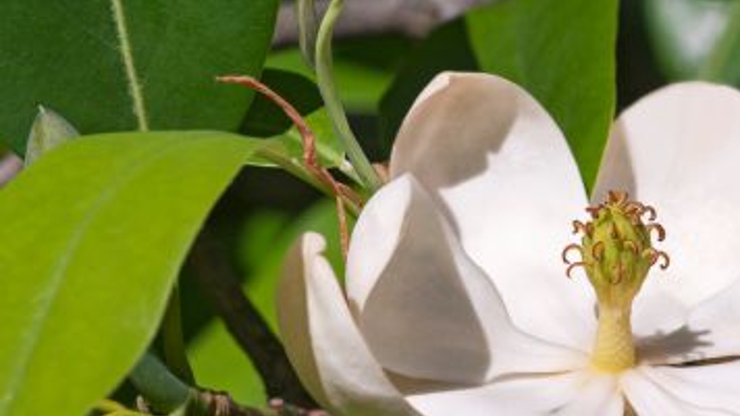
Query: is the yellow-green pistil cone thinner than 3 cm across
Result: Yes
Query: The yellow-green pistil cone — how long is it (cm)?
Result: 2.0 cm
